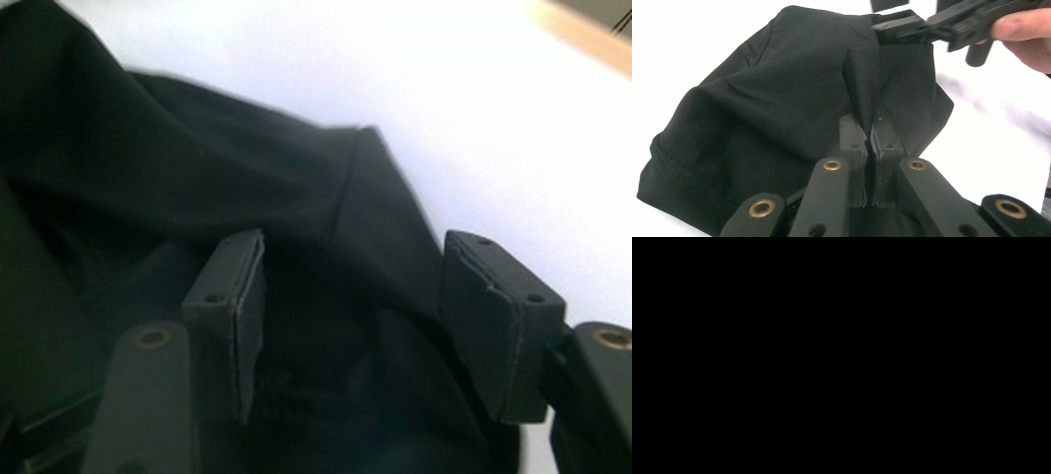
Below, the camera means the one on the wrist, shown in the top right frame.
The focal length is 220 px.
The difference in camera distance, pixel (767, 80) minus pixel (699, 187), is 2 inches.
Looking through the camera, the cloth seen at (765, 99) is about 6 inches away.
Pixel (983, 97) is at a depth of 12 inches.
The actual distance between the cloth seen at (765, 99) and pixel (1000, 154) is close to 10 inches.
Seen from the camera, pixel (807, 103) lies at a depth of 7 inches.
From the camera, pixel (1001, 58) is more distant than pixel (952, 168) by 7 inches.
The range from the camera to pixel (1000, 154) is 10 inches.
